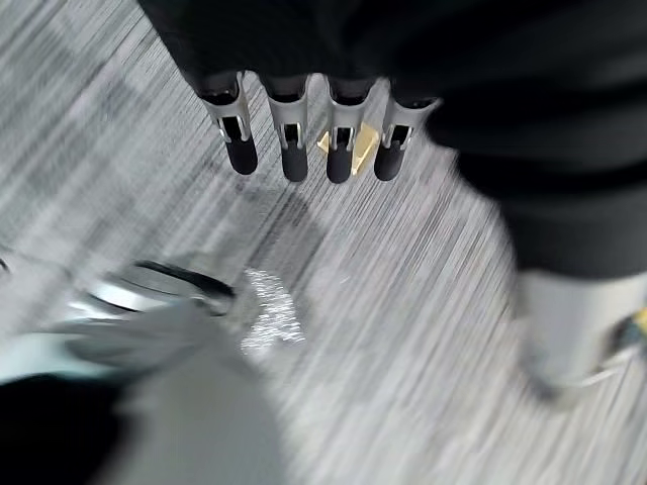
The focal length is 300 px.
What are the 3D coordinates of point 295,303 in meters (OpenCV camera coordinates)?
(-0.071, 0.100, 0.591)

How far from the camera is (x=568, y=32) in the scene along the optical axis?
6.6cm

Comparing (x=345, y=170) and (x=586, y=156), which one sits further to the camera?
(x=345, y=170)

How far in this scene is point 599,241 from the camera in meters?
0.127

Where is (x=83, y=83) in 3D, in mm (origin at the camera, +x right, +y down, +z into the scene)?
(-463, -314, 567)

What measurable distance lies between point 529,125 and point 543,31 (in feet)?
0.093

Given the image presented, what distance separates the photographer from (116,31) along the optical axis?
58.5cm

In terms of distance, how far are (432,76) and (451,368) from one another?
2.286 ft

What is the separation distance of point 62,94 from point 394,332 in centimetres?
77.5

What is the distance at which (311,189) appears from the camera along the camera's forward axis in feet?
2.047

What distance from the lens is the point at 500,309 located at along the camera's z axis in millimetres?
712

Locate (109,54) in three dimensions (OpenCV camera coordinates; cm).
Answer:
(-42.4, -37.7, 57.9)

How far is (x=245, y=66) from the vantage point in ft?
0.254

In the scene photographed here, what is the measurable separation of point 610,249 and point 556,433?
0.904 m

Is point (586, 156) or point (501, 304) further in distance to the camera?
point (501, 304)

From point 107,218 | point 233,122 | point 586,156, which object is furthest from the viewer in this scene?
point 107,218

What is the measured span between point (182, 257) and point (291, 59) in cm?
56.2

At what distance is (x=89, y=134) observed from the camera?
0.561 m

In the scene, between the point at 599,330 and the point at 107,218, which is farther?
the point at 107,218

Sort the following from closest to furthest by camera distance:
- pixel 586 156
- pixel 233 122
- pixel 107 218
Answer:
pixel 586 156
pixel 233 122
pixel 107 218

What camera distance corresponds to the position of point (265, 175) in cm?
61.3

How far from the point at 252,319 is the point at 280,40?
1.806ft

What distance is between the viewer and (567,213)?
116 mm
